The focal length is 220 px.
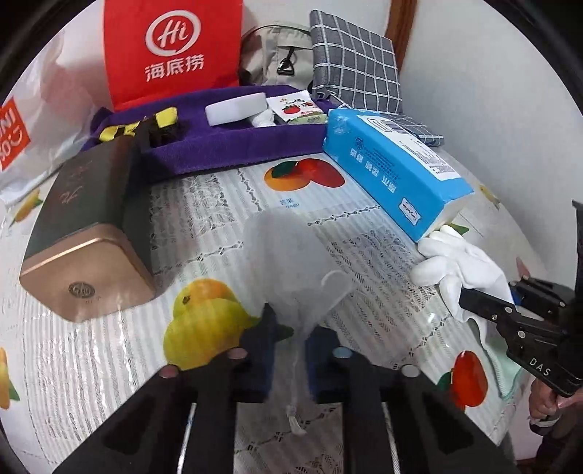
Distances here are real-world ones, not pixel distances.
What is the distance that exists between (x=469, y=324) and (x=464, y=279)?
4.2 cm

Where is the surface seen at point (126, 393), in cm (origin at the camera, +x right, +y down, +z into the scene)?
(-9.2, 7.9, 8.4)

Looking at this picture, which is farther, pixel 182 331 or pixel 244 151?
pixel 244 151

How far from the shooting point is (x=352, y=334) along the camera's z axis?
0.126 meters

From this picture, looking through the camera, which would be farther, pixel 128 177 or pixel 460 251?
pixel 460 251

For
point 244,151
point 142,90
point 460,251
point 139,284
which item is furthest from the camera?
point 142,90

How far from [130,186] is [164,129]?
5.89 inches

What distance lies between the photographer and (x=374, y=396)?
0.054 metres

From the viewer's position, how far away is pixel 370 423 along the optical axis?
0.045 m

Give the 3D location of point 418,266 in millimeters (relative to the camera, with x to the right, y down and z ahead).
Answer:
(101, 10, 152)

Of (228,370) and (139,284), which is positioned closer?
(228,370)

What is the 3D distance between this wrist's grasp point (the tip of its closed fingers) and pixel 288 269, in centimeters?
2.8

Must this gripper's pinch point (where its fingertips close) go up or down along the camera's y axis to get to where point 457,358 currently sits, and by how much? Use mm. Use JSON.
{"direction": "down", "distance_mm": 44}

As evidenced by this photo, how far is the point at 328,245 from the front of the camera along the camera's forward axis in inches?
6.48

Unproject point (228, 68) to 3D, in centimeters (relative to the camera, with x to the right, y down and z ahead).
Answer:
(-10.1, -31.3, 27.1)

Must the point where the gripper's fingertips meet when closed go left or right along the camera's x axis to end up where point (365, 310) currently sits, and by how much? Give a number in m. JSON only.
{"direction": "right", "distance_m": 0.051}

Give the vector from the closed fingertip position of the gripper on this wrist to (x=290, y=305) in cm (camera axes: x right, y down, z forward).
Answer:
(0.2, -0.5, -0.4)

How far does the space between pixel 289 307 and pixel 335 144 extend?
0.610 feet

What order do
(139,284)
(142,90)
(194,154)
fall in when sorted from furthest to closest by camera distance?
(142,90) → (194,154) → (139,284)

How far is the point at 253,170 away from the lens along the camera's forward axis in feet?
0.682

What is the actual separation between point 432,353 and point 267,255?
0.445ft

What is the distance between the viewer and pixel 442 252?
0.150m

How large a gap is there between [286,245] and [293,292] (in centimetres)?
3.7

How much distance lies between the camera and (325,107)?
0.901 feet

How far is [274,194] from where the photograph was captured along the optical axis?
0.191 m

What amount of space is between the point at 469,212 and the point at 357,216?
201 mm

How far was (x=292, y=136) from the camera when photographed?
21.3 centimetres
